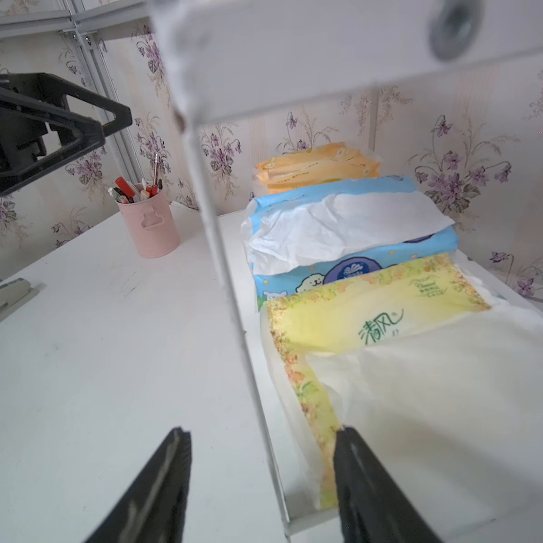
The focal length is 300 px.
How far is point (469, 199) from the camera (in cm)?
44.2
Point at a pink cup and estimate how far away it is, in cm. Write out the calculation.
Position in the image: (146, 216)
Opposite edges: (142, 200), (160, 255)
Apparent size = √((160 − 142)² + (255 − 200)²) = 58 px
Real size ≈ 11.1 cm
Distance from the camera = focal length × real size ÷ apparent size = 300 × 11.1 ÷ 58 = 57.4 cm
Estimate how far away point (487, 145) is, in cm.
39.8
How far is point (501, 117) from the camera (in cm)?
37.6
